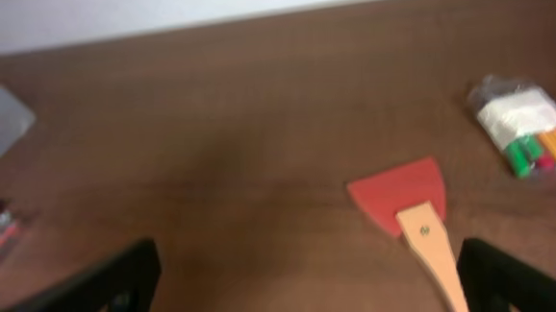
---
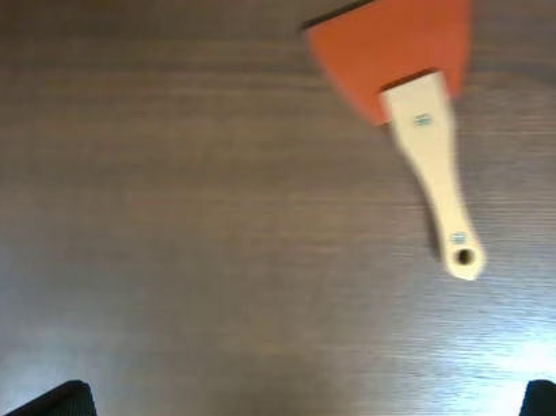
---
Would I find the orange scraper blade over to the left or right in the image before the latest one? right
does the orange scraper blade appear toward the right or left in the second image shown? right
